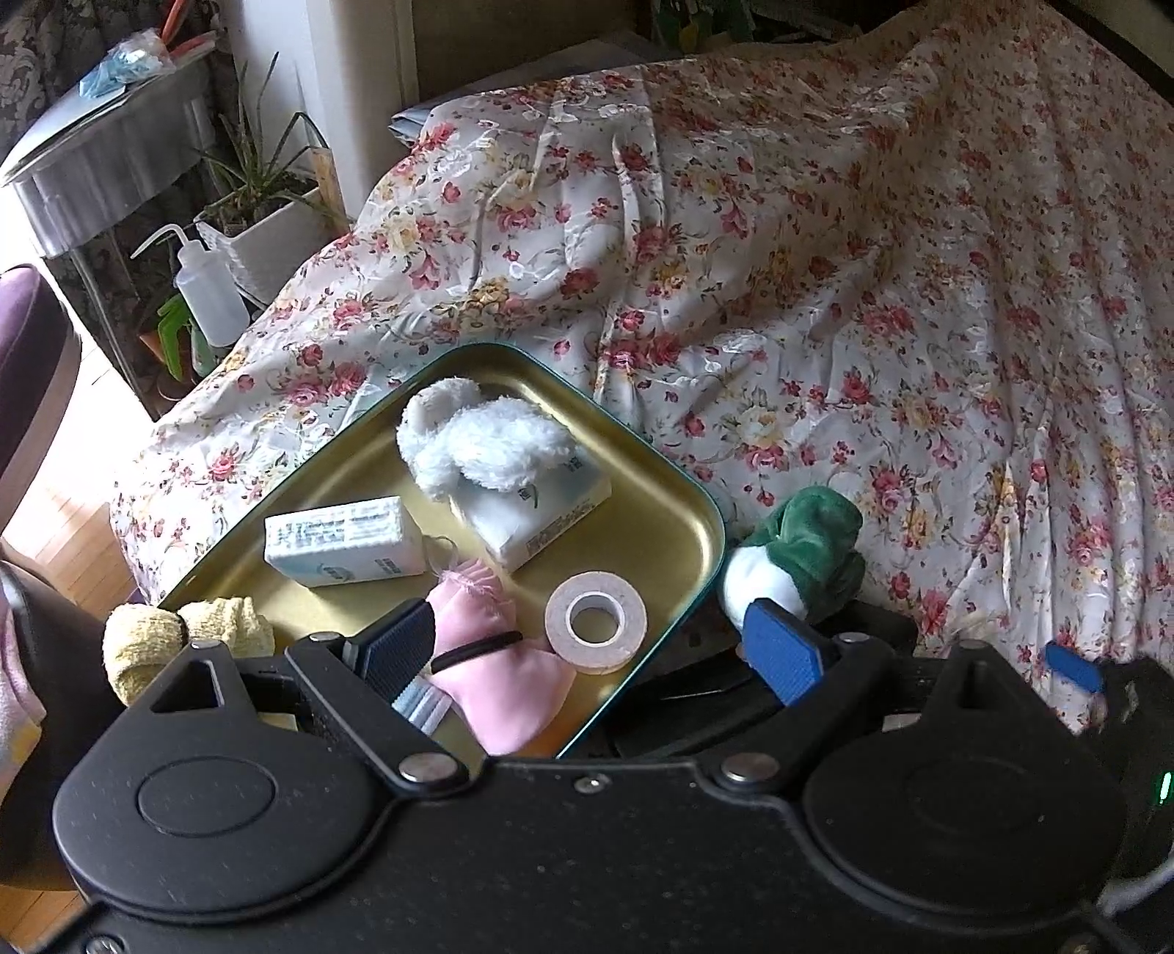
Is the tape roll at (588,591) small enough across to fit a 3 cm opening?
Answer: No.
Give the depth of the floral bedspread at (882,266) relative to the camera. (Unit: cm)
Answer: Around 39.5 cm.
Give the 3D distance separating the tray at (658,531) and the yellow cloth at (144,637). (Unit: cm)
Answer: Around 26.6 cm.
